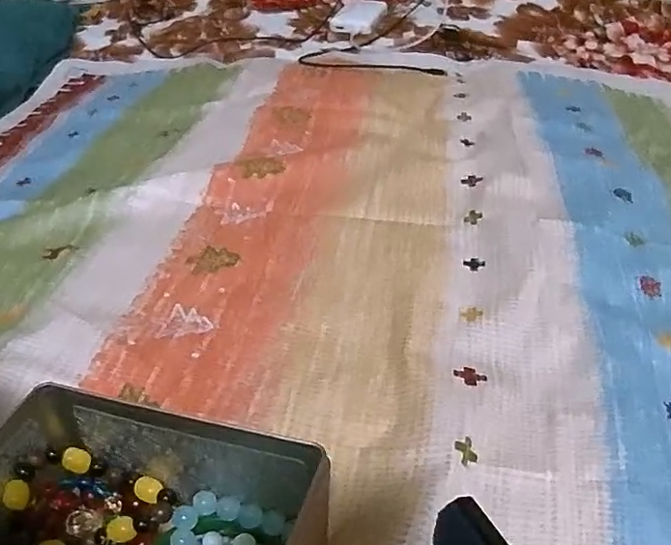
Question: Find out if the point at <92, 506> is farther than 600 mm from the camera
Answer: Nope.

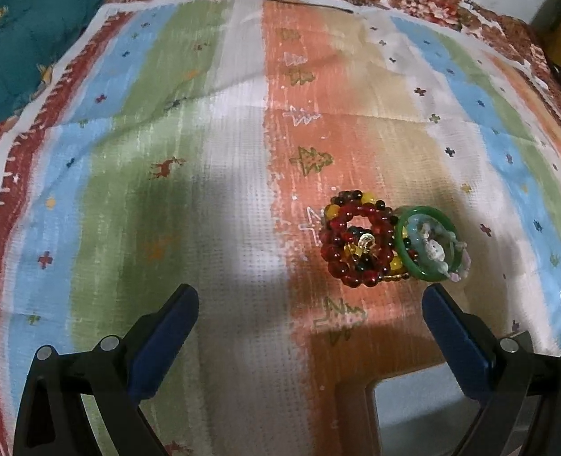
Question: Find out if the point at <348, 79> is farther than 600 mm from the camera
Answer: Nope.

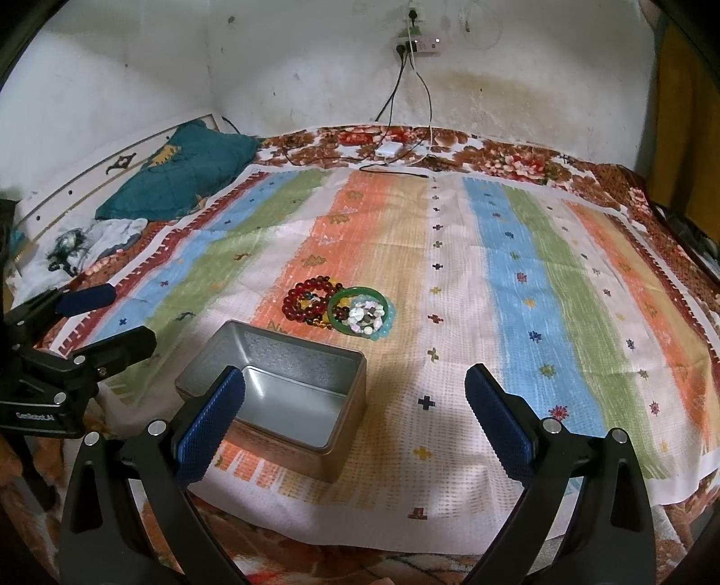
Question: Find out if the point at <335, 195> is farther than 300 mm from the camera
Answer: Yep.

